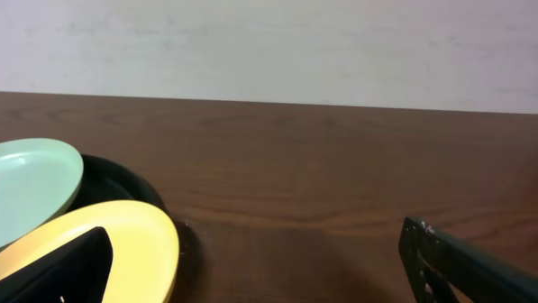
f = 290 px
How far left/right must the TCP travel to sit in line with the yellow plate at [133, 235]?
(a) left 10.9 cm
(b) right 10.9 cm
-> a
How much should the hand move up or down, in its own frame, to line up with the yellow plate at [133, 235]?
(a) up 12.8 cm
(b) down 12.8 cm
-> b
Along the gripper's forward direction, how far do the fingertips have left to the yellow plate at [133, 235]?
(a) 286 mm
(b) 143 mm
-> b
